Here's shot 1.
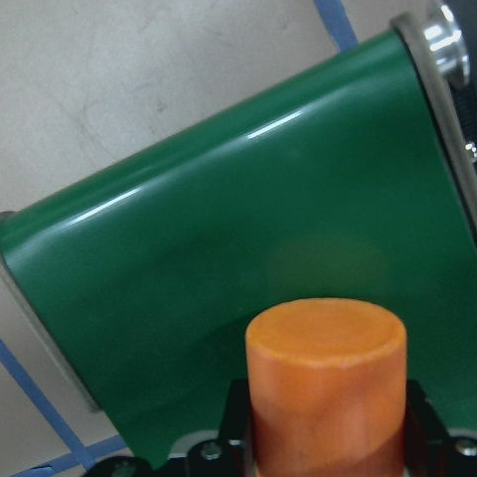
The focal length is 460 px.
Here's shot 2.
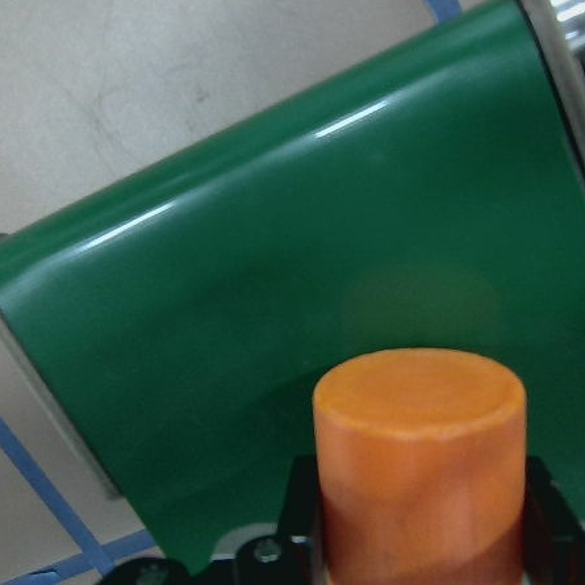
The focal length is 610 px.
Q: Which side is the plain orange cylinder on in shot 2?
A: right
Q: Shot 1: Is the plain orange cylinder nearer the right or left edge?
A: right
